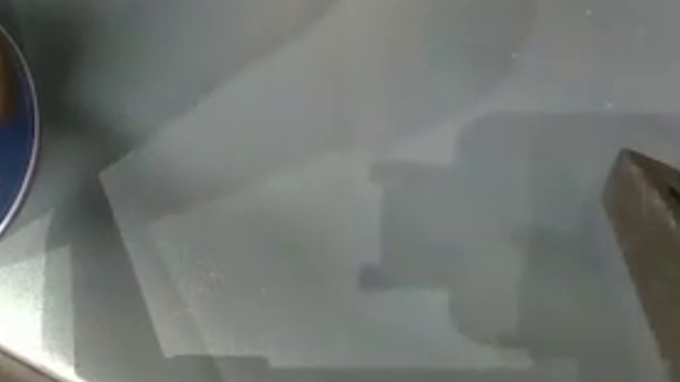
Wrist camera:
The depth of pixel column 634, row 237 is 12.3 centimeters.
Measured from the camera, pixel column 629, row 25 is 17.7 centimeters away.
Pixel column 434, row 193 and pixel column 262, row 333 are 4.3 centimeters apart.
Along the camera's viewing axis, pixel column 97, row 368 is 14.4 centimeters out.
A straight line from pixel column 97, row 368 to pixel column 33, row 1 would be 7.7 centimeters long.
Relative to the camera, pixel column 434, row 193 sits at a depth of 16.1 centimeters.
